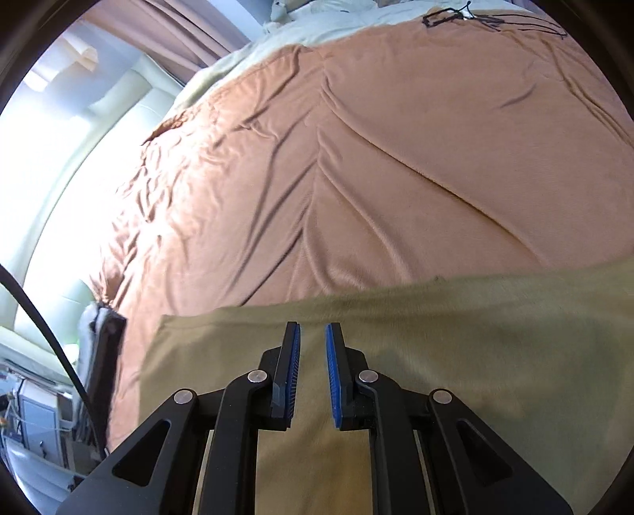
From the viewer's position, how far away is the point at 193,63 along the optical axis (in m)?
0.973

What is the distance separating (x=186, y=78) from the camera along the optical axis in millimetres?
1059

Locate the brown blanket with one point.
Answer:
(396, 159)

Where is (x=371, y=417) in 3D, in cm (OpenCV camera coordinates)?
(1.8, 4.9, 6.9)

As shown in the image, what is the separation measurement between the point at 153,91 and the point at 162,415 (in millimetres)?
1740

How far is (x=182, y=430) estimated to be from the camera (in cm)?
5.3

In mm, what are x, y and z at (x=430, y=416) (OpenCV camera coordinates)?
(37, 49, 64)

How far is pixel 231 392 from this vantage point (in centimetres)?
7.3

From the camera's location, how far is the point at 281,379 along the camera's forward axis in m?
0.080

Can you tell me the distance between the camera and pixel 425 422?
0.065 meters

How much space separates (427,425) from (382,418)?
2.0cm

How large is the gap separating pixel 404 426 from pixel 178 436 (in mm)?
62

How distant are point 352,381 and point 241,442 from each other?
45 mm

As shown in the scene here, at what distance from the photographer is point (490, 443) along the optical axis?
0.044 metres

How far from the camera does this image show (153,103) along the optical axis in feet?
3.407
